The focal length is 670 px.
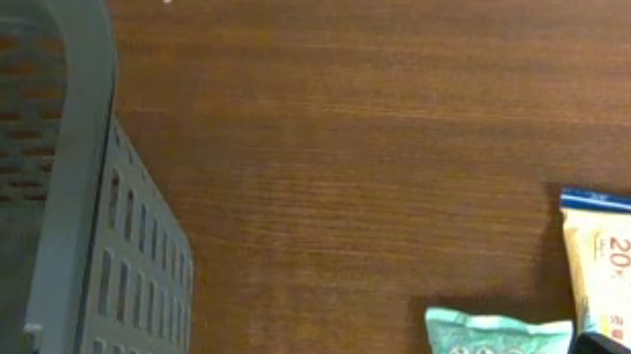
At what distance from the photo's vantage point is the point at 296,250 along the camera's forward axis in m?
0.487

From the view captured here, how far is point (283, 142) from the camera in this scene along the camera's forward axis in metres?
0.518

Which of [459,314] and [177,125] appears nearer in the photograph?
[459,314]

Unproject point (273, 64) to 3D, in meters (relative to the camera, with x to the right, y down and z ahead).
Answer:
(-0.035, -0.093, 0.543)

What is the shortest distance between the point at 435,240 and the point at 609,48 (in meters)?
0.196

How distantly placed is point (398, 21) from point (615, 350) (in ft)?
1.552

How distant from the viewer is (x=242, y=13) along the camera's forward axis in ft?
1.849

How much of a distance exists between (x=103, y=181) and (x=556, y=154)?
1.195 feet

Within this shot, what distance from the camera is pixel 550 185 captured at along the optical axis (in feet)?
1.581

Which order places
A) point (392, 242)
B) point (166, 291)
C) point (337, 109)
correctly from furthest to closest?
point (337, 109) → point (392, 242) → point (166, 291)

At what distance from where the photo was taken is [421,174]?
49.5cm

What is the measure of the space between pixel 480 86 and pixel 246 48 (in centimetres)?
18.9

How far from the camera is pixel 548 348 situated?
0.415 metres

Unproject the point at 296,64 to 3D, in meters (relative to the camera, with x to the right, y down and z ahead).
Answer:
(-0.017, -0.092, 0.540)

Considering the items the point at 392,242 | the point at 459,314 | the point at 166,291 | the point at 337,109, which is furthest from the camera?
the point at 337,109

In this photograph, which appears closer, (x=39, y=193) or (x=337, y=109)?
(x=39, y=193)

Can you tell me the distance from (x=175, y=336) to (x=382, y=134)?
0.702 ft

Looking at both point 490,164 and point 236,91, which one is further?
point 236,91

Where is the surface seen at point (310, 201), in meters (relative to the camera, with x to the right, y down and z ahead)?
(-0.005, 0.018, 0.499)

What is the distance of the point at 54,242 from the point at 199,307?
11.39 inches

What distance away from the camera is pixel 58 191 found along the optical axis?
0.675 feet

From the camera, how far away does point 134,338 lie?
0.300 meters

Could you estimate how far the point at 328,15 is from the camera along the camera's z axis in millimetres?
551
